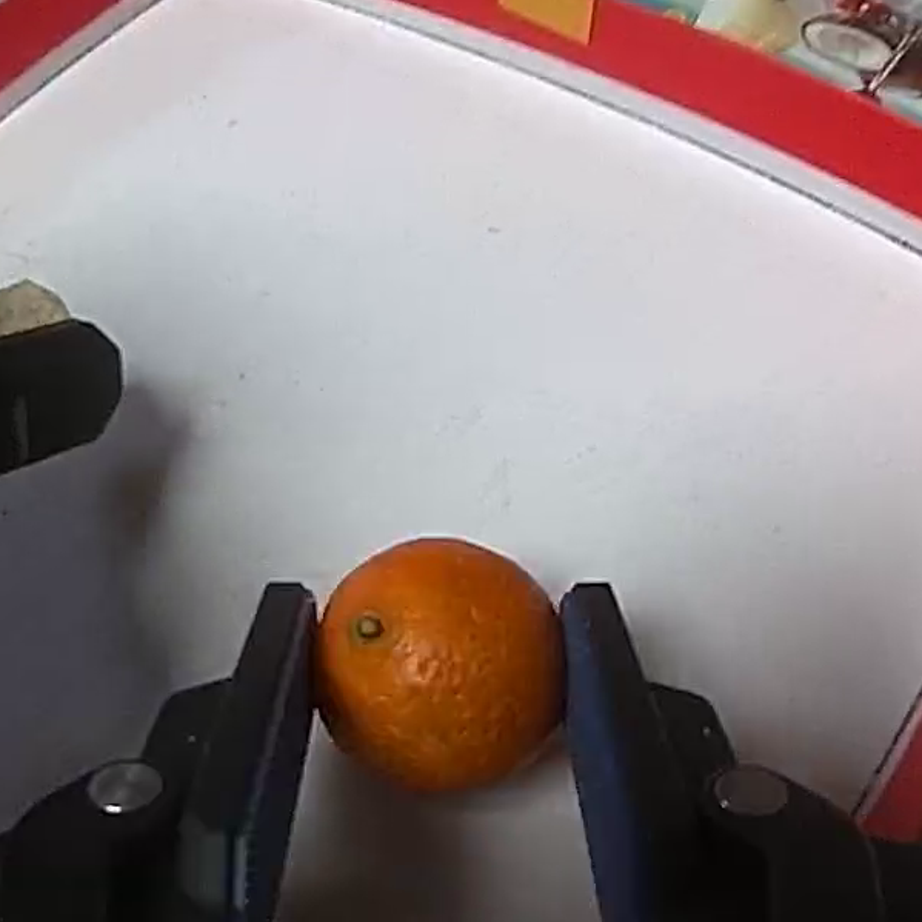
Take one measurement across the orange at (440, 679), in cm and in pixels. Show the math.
Actual size ≈ 3.2 cm
Edges: (440, 537), (440, 793)
Size in pixels = 793 − 537 = 256 px
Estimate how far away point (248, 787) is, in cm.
8.0
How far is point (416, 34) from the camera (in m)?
0.227
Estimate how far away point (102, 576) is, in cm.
15.2
